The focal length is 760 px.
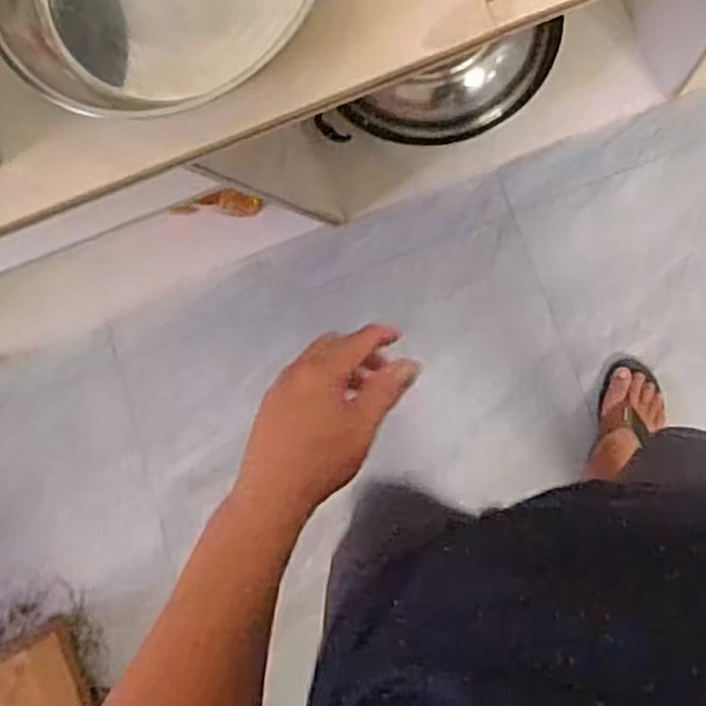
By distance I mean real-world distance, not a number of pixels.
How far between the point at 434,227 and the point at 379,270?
125mm

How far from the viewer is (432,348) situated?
1.345m

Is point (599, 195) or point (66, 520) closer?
point (599, 195)

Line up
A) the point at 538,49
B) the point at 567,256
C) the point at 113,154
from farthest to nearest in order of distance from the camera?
the point at 567,256 → the point at 538,49 → the point at 113,154

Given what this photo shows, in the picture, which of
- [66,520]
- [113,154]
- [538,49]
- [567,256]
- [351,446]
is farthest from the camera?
[66,520]

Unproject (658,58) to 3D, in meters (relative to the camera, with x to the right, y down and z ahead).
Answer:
(0.525, -0.500, 1.172)

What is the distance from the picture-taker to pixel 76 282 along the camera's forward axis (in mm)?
1487

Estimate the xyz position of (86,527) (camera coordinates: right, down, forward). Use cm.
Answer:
(-47.7, 29.4, 155.0)

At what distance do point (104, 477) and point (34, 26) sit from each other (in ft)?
3.465

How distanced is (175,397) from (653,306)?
86.8 centimetres

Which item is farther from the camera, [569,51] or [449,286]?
[449,286]

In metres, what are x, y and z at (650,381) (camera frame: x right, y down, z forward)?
(0.504, 0.040, 1.264)

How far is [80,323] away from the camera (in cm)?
153.3

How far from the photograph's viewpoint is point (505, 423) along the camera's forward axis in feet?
4.356

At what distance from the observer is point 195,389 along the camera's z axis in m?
1.450

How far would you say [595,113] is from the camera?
122.3cm

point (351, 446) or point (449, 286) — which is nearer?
point (351, 446)

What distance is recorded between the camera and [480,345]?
1.336 meters

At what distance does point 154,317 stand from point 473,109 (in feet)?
2.261

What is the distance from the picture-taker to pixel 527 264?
51.70 inches

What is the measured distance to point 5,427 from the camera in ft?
5.249

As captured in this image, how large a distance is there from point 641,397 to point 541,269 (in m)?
0.268

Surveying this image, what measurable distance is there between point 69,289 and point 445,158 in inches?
30.00
